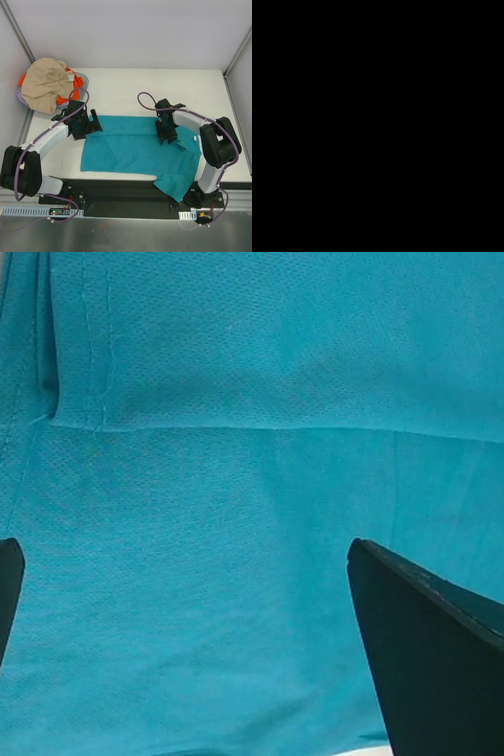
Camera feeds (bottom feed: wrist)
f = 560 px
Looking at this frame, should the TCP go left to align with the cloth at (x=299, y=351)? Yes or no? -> no
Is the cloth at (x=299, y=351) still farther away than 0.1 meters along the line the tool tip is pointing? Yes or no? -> no
